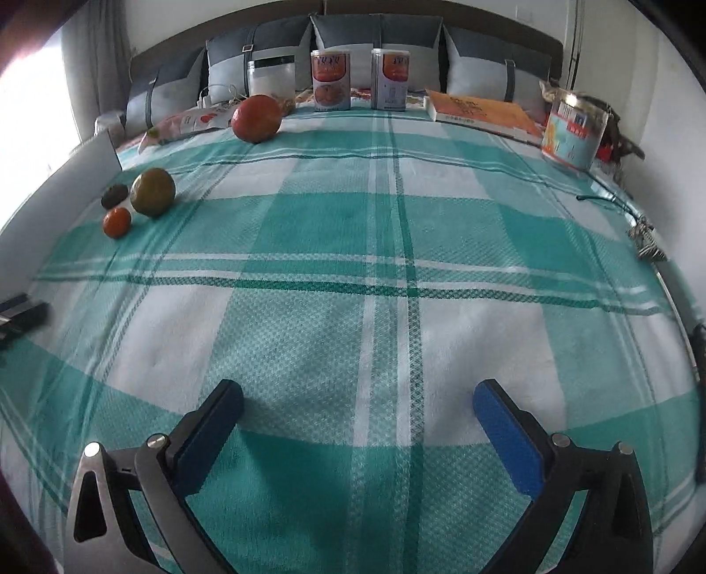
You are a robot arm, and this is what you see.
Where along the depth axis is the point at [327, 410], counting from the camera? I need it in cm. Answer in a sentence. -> In this image, the depth of the point at [327, 410] is roughly 10.5 centimetres.
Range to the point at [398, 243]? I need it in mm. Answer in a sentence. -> Along the camera's viewing axis, the point at [398, 243] is 164 millimetres out.
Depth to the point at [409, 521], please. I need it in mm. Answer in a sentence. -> The distance between the lens and the point at [409, 521] is 76 millimetres.
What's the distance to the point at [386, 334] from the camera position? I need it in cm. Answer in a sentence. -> Along the camera's viewing axis, the point at [386, 334] is 12.6 centimetres out.
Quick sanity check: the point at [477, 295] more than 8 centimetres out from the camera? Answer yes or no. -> Yes.
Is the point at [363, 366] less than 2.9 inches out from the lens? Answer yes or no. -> No.
